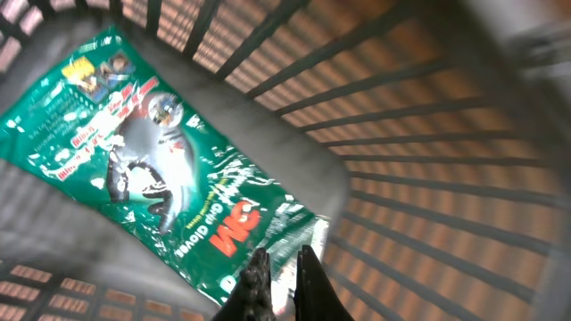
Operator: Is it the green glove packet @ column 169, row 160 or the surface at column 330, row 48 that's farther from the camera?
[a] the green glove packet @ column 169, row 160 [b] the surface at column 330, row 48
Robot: [a]
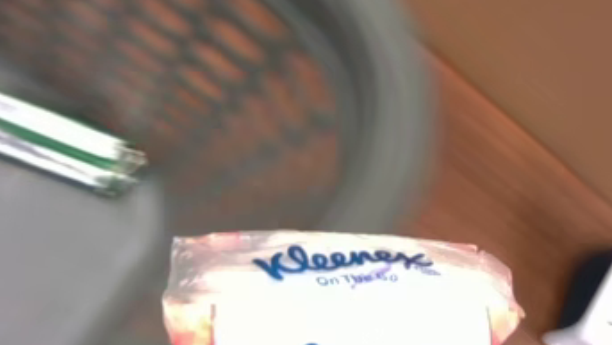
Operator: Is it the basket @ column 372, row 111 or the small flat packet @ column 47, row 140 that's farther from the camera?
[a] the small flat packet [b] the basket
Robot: [a]
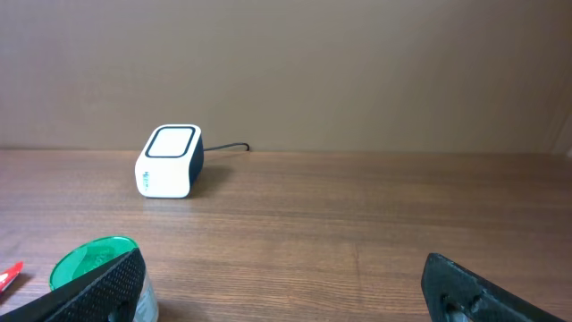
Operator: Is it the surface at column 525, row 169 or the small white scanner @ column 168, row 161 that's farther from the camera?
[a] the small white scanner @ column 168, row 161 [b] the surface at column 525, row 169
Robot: [b]
